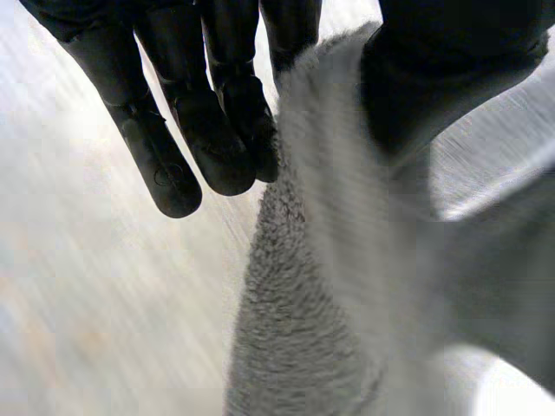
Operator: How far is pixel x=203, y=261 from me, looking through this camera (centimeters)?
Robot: Looks like 53.4cm.
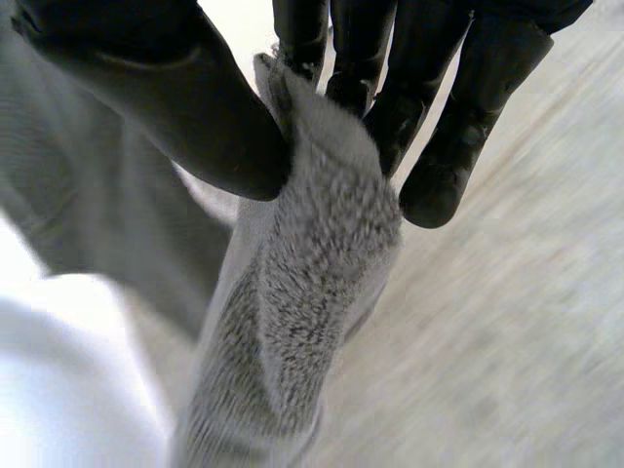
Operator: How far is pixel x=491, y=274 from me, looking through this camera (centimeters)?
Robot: Looks like 54.4cm.
